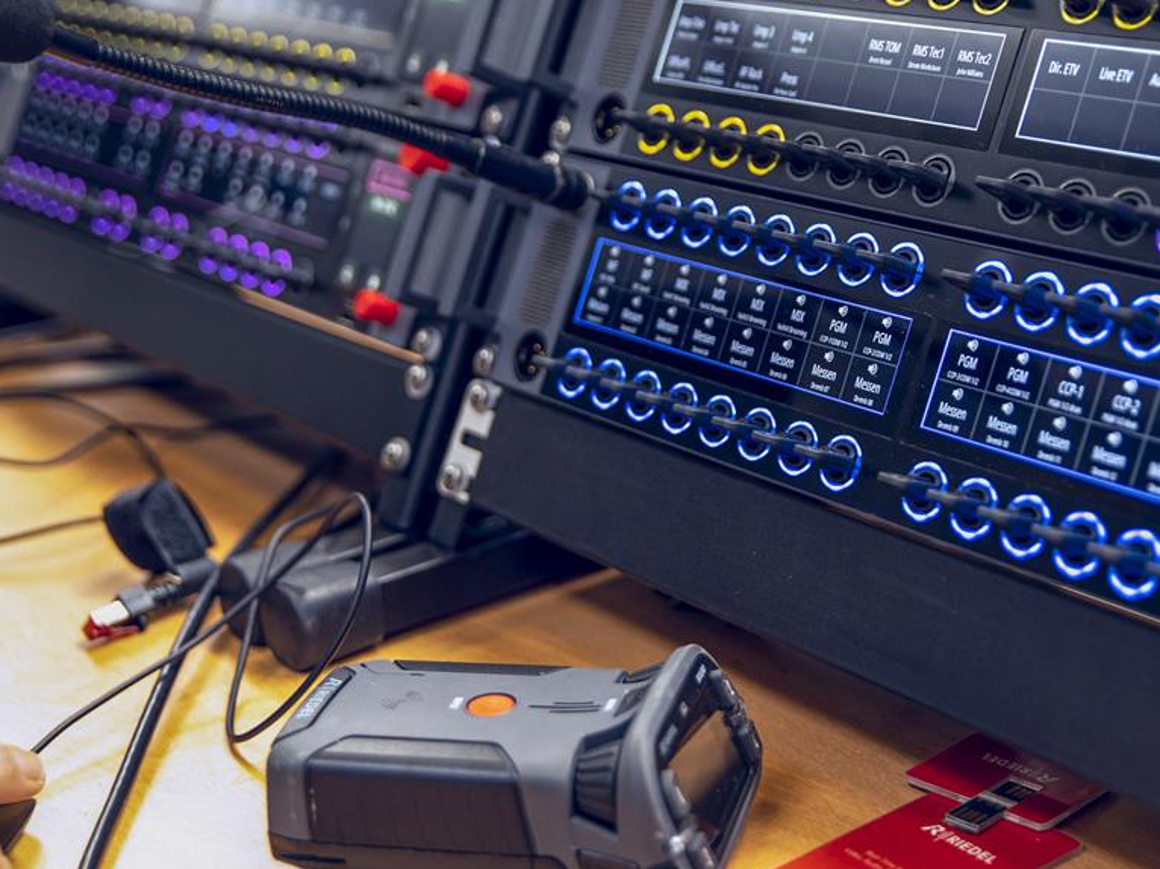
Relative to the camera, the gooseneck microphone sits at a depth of 713 millimetres.
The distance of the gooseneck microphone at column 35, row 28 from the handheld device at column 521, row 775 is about 282 millimetres.
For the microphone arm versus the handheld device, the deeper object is the microphone arm.
